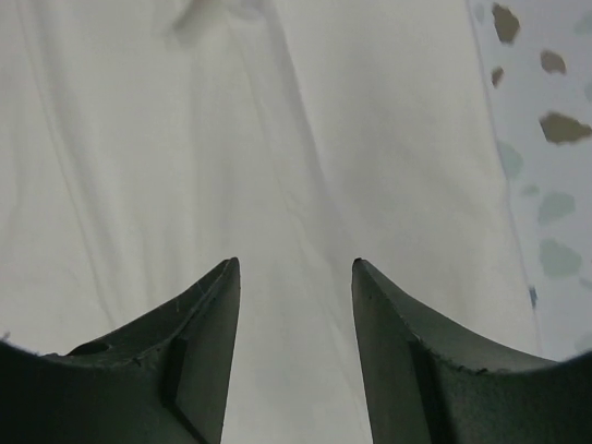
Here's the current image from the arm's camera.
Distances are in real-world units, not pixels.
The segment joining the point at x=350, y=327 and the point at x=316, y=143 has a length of 11 cm.
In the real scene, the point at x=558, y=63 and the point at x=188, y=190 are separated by 20 cm, point to point.
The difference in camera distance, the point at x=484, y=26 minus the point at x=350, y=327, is -5 cm.
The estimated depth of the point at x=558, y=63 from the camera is 20 cm.
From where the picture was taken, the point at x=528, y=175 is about 21 cm away.
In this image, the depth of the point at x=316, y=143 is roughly 23 cm.
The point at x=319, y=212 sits 24 cm from the camera.
